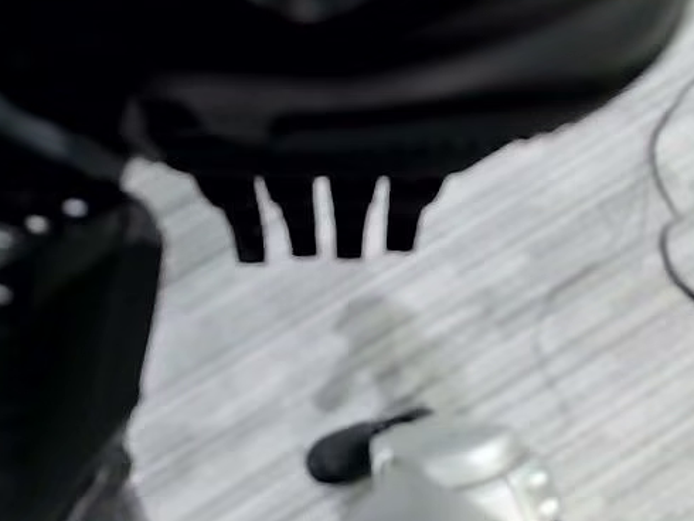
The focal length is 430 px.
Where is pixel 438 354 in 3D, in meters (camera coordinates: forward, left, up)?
(0.615, -0.131, -0.136)

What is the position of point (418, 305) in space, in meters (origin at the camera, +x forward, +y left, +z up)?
(0.626, -0.105, -0.066)

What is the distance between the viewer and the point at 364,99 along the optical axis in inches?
2.26

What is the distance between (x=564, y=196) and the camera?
0.636 metres

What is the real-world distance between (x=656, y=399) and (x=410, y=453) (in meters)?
0.487

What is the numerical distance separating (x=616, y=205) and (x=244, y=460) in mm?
650

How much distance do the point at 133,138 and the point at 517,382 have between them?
0.633 m

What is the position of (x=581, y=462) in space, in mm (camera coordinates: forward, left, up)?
(582, -319, -275)

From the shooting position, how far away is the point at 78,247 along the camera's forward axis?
0.068 meters

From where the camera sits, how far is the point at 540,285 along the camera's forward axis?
61.8cm

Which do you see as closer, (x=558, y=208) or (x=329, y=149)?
(x=329, y=149)

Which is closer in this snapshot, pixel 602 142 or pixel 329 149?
pixel 329 149

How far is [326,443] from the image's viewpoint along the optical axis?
1.863 ft

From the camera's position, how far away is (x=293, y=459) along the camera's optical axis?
59.3 centimetres

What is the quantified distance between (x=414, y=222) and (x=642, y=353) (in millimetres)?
605

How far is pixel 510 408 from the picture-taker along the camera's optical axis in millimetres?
598

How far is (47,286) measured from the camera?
64mm

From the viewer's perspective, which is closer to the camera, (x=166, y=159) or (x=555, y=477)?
(x=166, y=159)

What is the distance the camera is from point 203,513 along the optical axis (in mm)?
595

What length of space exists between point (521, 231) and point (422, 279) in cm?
16.3

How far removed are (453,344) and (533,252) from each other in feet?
0.586
